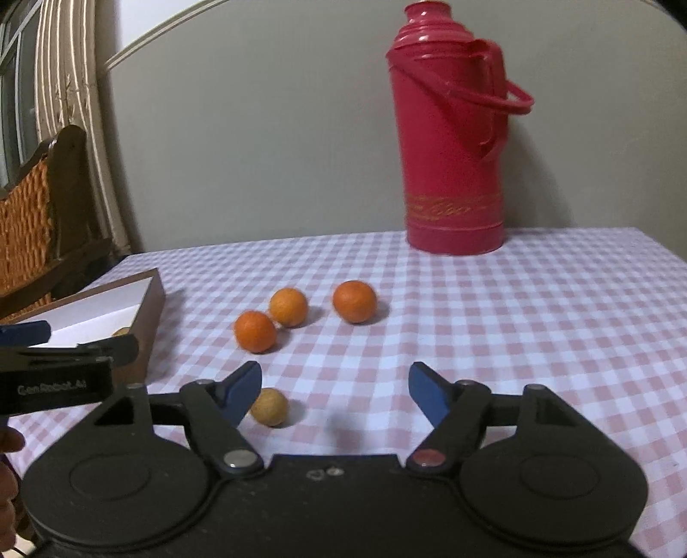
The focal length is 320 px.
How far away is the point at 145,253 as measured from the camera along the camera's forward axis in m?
0.698

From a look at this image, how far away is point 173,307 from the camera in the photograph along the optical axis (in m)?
0.390

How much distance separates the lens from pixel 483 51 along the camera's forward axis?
26.9 cm

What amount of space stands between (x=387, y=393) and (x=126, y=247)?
2.651ft

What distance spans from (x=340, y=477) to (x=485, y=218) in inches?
16.15

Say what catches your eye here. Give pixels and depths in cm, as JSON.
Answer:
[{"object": "red thermos", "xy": [455, 142], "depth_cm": 34.4}, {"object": "small tan fruit", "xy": [269, 407], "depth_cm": 18.9}]

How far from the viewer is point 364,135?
0.503m

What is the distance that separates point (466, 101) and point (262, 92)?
0.399 m

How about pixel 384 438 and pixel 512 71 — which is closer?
pixel 384 438

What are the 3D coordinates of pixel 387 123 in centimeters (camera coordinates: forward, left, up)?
(48.5, -8.7, 28.4)

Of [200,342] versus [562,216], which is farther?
[562,216]

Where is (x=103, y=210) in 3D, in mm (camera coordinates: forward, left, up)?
(668, 618, 216)

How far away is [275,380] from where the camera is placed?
0.788 ft

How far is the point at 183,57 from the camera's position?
1.634ft

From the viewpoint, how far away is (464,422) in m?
0.070

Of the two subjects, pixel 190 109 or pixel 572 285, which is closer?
pixel 572 285

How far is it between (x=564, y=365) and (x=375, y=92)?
489mm

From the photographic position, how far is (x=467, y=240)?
0.395 meters
